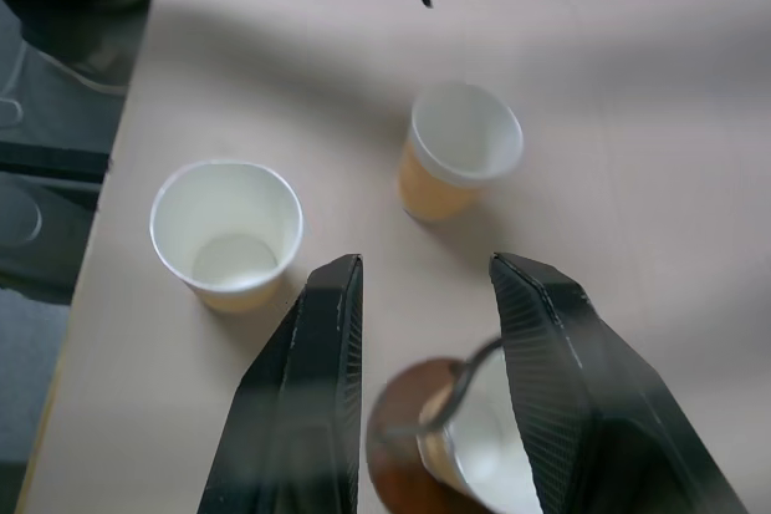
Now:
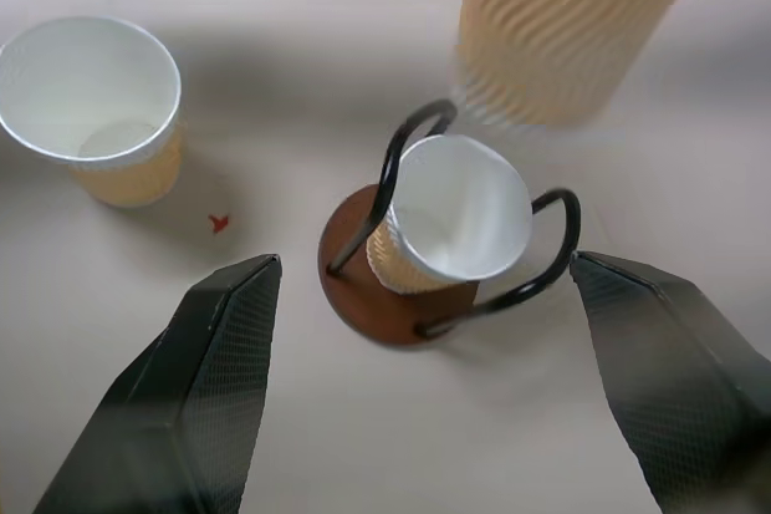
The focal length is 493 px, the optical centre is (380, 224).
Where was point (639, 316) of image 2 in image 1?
on the gripper
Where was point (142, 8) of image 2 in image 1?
[289, 135]
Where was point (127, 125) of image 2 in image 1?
[240, 236]
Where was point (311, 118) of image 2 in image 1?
[403, 273]
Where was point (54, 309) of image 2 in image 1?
[118, 386]
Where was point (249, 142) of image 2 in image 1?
hidden
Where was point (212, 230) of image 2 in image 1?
hidden
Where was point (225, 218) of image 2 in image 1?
hidden
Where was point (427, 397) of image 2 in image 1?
out of view
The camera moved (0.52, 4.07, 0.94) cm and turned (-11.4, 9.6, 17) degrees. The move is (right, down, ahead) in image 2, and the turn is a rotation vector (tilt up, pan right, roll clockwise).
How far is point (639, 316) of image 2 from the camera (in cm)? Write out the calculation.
In image 1: it moves with the camera, so can't triangulate
Depth by eye ≈ 7.9 cm
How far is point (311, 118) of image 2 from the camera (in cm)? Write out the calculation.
In image 1: (403, 273)
Lens distortion: small
With the camera's turn undone = (403, 273) rotated by (11.4, -9.6, -17) degrees = (320, 179)
Parallax in y = 179 - 118 = 61 px
Pixels from centre = 179 - 224 = -45 px
Depth = (focal length · move down - pixels from centre · move ahead) / parallax = (493 · 4.07 - (-45) · 0.94) / 61 = (2006.51 - (-42.3)) / 61 = 2048.81 / 61 = 33.6 cm
